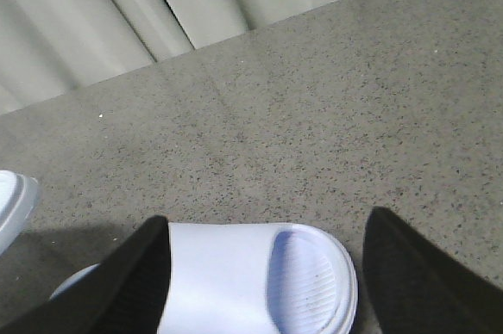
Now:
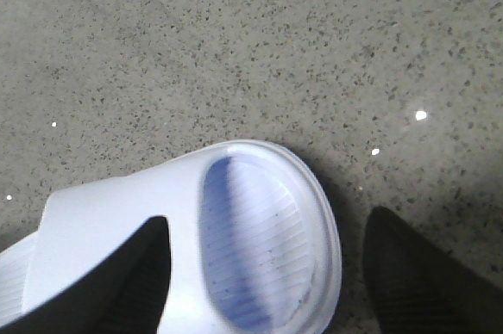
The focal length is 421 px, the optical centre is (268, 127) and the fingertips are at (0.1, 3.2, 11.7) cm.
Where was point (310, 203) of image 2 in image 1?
[342, 268]
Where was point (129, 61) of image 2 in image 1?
[225, 157]
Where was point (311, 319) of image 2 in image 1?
out of view
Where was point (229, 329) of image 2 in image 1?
out of view
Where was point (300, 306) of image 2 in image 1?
[322, 330]
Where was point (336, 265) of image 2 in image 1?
[353, 308]
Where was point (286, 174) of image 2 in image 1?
[330, 248]
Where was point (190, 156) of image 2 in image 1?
[265, 224]
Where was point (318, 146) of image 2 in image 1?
[352, 244]
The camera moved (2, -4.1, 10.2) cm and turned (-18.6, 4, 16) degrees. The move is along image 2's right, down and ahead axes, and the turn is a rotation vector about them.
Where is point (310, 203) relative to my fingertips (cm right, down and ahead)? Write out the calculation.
Match in image 1: (342, 268)
Lens distortion: small
Corrected for the turn = (342, 268) rotated by (18.6, -4, -16) degrees = (325, 107)
Shift in y = 107 − 203 = -96 px
Pixels from centre = 107 − 127 = -20 px
Depth = (focal length × move down − pixels from centre × move ahead) ÷ shift = (421 × (-4.1) − (-20) × 10.2) ÷ (-96) = (-1726.1 − (-204)) ÷ (-96) = -1522.1 ÷ (-96) = 15.9 cm
Right of the camera = (x − centre x) × depth ÷ focal length = (310 − 268) × 15.9 ÷ 421 = 1.6 cm
Down from the camera = (y − centre y) × depth ÷ focal length = (203 − 127) × 15.9 ÷ 421 = 2.9 cm
Offset = (right, down, depth) − fingertips = (1.6, 2.9, 15.9) − (0.1, 3.2, 11.7) = (1.5, -0.3, 4.2) cm
Between the fingers? no
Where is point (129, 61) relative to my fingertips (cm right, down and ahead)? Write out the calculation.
Match in image 1: (225, 157)
Lens distortion: small
Corrected for the turn = (225, 157) rotated by (18.6, -4, -16) degrees = (184, 35)
Shift in x = 184 − 129 = 55 px
Pixels from centre = 184 − 268 = -84 px
Depth = (focal length × move right − pixels from centre × move ahead) ÷ shift = (421 × 2 − (-84) × 10.2) ÷ 55 = (842 − (-856.8)) ÷ 55 = 1698.8 ÷ 55 = 30.9 cm
Right of the camera = (x − centre x) × depth ÷ focal length = (129 − 268) × 30.9 ÷ 421 = -10.2 cm
Down from the camera = (y − centre y) × depth ÷ focal length = (61 − 127) × 30.9 ÷ 421 = -4.8 cm
Offset = (right, down, depth) − fingertips = (-10.2, -4.8, 30.9) − (0.1, 3.2, 11.7) = (-10.3, -8.0, 19.2) cm
Between the fingers? no
